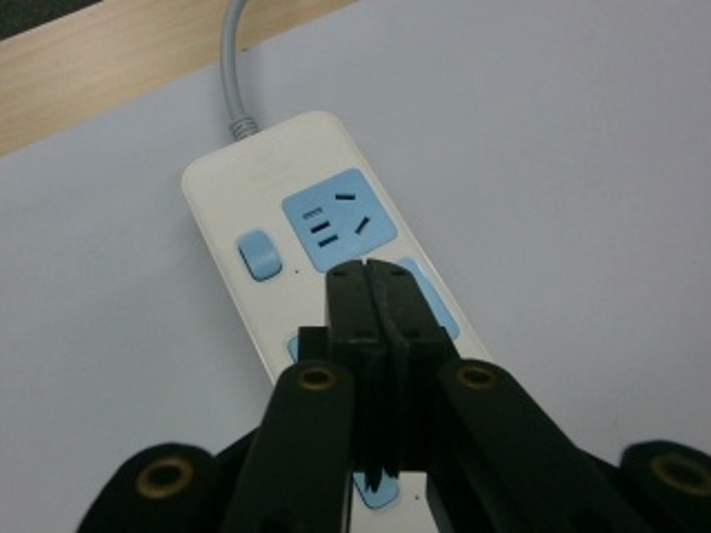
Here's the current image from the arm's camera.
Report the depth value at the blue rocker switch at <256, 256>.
About 17.3 cm.
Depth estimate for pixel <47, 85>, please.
About 25.8 cm.
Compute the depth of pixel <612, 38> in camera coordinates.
About 26.9 cm.
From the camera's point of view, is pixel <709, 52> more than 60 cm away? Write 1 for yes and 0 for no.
0
